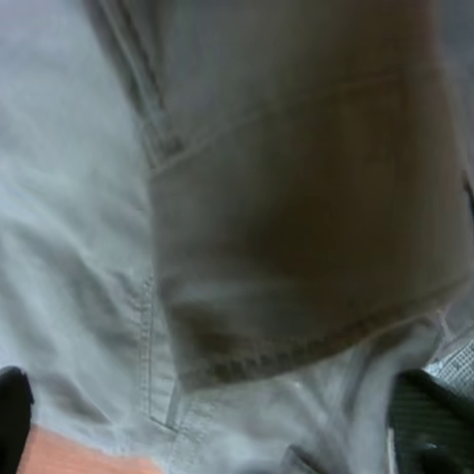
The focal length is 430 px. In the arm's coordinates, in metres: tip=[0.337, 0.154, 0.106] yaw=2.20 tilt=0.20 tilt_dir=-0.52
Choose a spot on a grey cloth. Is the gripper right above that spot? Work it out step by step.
Grey cloth: pixel (207, 152)
Going straight down, the gripper lands at: (253, 215)
Error right in the picture ≈ -0.021 m
Error up in the picture ≈ 0.021 m
Picture right, in the arm's axes = (cos(yaw), sin(yaw)) = (cos(2.20), sin(2.20)) = (-0.589, 0.808)
Picture up, in the arm's axes = (-sin(yaw), cos(yaw)) = (-0.808, -0.589)
Move = error right * picture right + error up * picture up = -0.021 * (-0.589, 0.808) + 0.021 * (-0.808, -0.589) = (-0.005, -0.029) m
Goal = tip + move = (0.337, 0.154) + (-0.005, -0.029) = (0.332, 0.125) m
Length of the move = sqrt((-0.005)^2 + (-0.029)^2) = 0.029 m
Lined up (within 0.02 m)? 0.029 >= 0.02, so no
